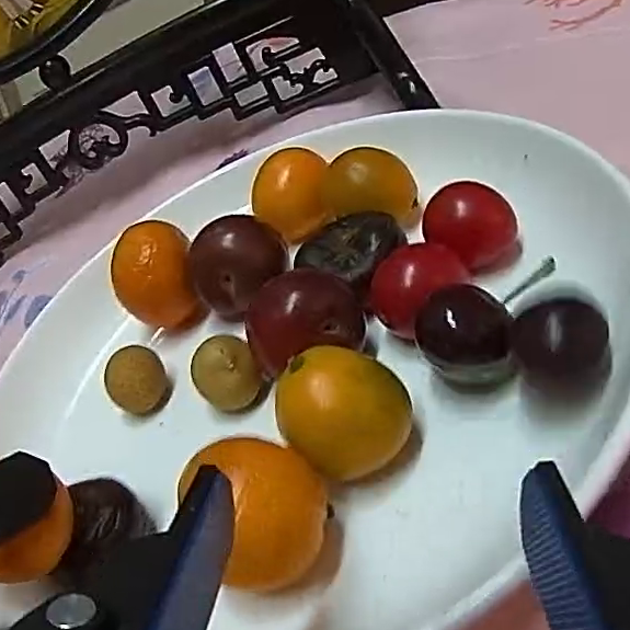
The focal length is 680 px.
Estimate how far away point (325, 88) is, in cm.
39.8
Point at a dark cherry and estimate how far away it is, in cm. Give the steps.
Pixel: (460, 322)
Endpoints: (460, 284), (465, 385)
Size in the image = √((465 - 460)² + (385 - 284)²) = 101 px
Actual size ≈ 2.8 cm
Depth = focal length · actual size / size in the image = 680 · 2.8 / 101 = 18.9 cm
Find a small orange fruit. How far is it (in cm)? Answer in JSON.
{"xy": [278, 495], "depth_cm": 15.5}
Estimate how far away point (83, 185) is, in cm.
46.9
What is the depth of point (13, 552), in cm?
15.6
